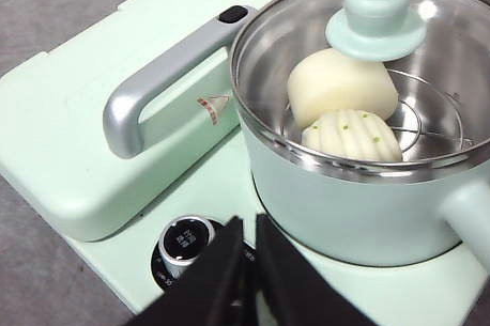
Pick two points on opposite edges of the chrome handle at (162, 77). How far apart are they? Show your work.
Physical span: about 11.1 cm
Edges: (108, 144), (212, 18)
Span in pixels = sqrt((212 - 108)^2 + (144 - 18)^2) = 163 px
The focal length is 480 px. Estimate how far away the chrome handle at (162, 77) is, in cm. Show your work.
Depth = focal length * physical span / span in pixels = 480 * 11.1 / 163 = 32.7 cm
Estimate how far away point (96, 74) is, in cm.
37.3
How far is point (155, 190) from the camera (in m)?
0.32
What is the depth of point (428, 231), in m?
0.24
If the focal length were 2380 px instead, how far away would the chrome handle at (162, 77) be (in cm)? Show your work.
Depth = focal length * physical span / span in pixels = 2380 * 11.1 / 163 = 162.1 cm
